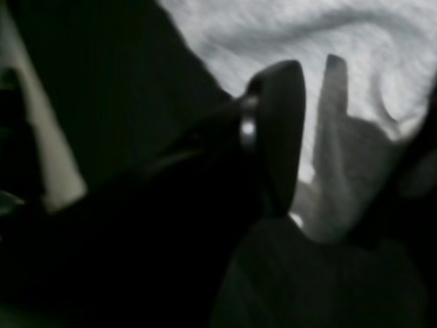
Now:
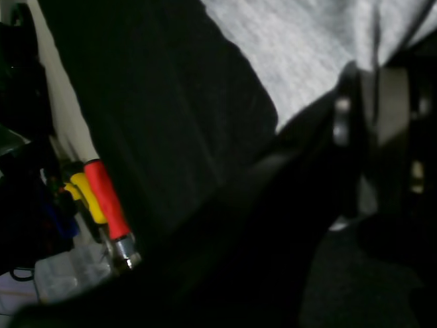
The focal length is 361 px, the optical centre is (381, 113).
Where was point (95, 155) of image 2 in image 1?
hidden
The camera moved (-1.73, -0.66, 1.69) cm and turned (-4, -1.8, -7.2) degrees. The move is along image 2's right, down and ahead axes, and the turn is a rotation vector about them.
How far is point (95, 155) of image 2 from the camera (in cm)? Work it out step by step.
Same point in image 1: hidden, so can't triangulate
Estimated depth ≈ 39.8 cm
